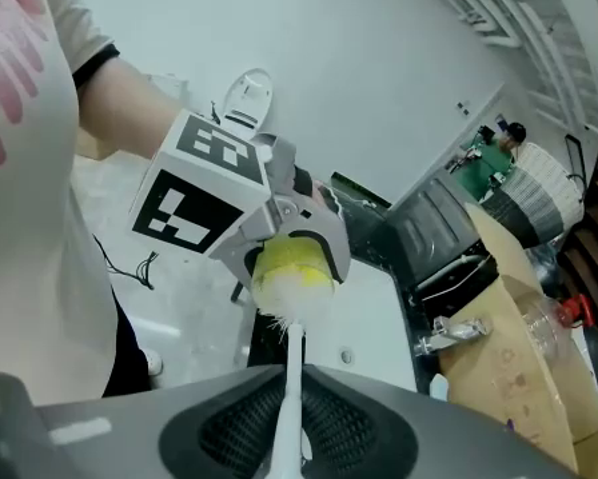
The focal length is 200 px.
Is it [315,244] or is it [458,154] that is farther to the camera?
[458,154]

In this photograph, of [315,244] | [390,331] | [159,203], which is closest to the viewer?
[159,203]

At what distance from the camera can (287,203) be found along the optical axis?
14.1cm

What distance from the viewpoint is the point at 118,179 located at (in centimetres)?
138.2

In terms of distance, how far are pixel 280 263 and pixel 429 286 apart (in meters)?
0.87

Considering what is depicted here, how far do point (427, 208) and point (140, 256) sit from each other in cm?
167.2

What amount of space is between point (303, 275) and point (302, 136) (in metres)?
2.25

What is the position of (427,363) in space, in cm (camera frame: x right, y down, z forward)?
(33.2, 30.5, 39.9)

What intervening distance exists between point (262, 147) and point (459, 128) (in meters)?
2.87

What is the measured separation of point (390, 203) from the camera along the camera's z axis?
102.10 inches

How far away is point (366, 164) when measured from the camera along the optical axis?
229.1 cm

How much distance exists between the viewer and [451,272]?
2.335ft

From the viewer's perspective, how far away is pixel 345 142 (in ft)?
6.98

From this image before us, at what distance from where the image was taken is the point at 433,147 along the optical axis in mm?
2079

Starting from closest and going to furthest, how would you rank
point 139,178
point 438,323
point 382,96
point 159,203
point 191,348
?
point 159,203
point 438,323
point 191,348
point 139,178
point 382,96

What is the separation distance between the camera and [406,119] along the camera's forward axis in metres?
1.92

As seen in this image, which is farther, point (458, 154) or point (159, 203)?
point (458, 154)

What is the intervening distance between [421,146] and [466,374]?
8.148 ft

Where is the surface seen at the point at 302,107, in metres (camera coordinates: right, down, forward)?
(0.035, -1.346, 1.903)

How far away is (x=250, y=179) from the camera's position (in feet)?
0.36

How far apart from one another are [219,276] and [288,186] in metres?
1.20

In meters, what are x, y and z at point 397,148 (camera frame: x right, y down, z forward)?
(1.115, -1.067, 2.136)

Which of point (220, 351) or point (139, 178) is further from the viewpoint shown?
point (139, 178)
